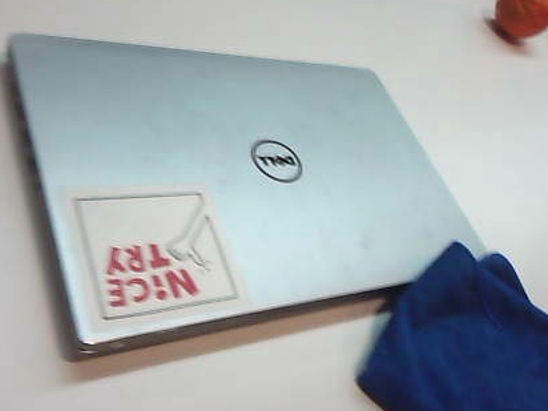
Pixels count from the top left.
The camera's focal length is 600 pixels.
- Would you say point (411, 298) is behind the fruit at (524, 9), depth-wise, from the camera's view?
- no
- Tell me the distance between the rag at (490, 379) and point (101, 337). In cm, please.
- About 25.7 centimeters, straight-line.
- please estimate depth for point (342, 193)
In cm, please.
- Looks like 44.9 centimeters.
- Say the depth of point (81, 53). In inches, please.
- The depth is 16.6 inches.
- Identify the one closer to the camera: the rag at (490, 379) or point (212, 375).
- Point (212, 375) is nearer the lens.
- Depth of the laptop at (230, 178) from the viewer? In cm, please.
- Estimated at 40.9 centimeters.
